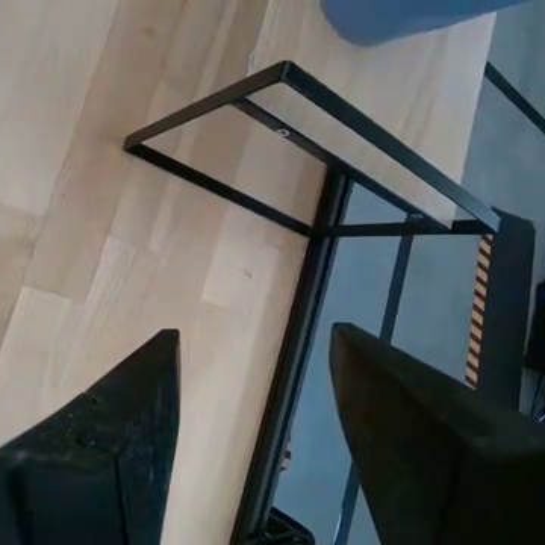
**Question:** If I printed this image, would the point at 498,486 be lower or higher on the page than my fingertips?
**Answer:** lower

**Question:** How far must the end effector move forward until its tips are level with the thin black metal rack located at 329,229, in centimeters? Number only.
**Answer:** 35.2

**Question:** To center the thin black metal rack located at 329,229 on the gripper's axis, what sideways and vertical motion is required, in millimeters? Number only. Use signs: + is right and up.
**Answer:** (107, -72)

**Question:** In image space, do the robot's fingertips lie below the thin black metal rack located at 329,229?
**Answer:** yes

